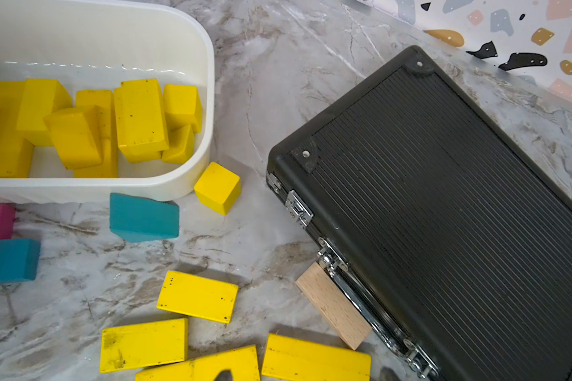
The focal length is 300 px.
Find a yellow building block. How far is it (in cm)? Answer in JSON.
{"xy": [302, 362], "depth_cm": 24.9}
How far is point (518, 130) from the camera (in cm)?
38.5
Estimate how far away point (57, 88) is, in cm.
26.8
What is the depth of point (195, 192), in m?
0.29
